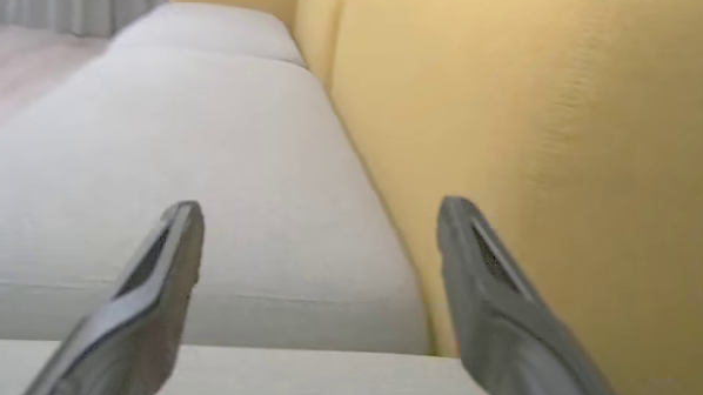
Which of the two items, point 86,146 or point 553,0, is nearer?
point 553,0

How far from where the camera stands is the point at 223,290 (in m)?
0.542

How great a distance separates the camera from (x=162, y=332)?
0.085 meters

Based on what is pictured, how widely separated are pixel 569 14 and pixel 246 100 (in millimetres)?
670

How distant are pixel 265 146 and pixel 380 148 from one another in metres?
0.185

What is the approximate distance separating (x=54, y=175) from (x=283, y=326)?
12.10 inches

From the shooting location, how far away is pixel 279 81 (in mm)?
1225

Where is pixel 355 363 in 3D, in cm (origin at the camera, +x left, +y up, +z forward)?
(-0.2, -11.6, 41.3)

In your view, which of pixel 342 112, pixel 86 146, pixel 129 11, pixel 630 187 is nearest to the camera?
pixel 630 187

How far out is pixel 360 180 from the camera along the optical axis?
2.627 ft

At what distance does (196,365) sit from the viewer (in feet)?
1.225

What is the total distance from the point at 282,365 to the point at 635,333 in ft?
1.092

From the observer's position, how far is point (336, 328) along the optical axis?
0.564 meters

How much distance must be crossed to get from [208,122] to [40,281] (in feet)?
1.317

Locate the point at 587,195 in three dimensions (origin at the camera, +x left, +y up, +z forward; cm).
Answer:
(-19.1, 0.2, 48.6)

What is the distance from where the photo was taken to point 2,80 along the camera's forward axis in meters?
2.135

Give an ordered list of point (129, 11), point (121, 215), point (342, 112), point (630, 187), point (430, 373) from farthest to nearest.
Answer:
1. point (129, 11)
2. point (342, 112)
3. point (121, 215)
4. point (630, 187)
5. point (430, 373)

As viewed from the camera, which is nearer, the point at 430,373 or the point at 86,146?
the point at 430,373

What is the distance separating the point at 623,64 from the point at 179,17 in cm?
171.5

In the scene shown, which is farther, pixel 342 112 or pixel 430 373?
pixel 342 112

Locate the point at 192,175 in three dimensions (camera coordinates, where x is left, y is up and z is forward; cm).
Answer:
(18.7, 2.5, 67.1)

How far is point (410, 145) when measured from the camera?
754 millimetres

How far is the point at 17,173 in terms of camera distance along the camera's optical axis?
0.617m
